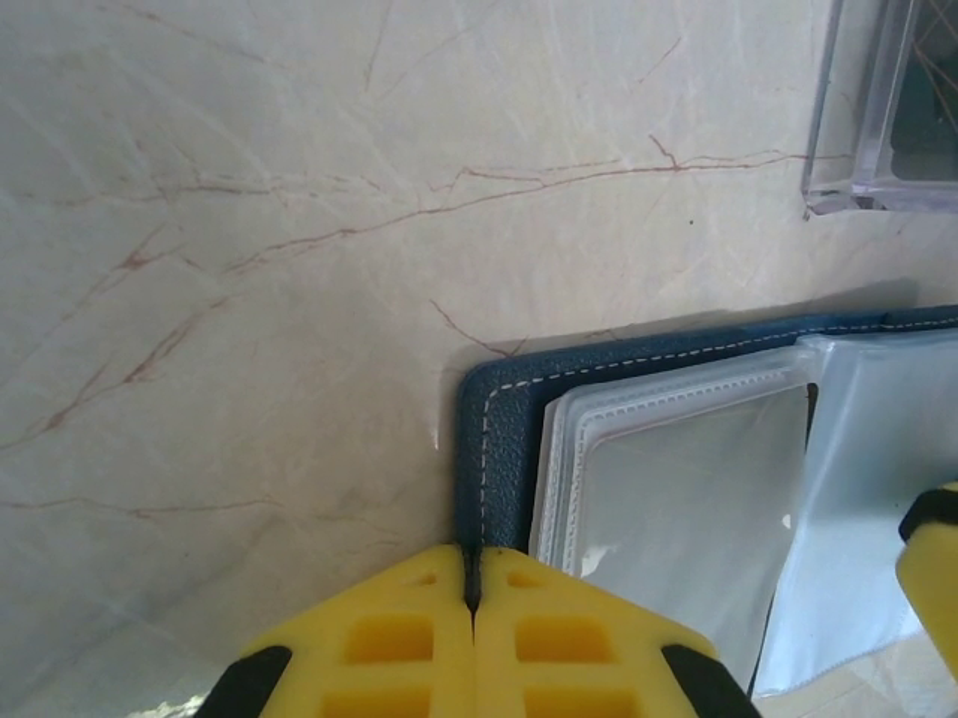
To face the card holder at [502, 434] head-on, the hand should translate 0.4 cm right and 2.4 cm up.
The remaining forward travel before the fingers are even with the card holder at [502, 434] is 0.6 cm.
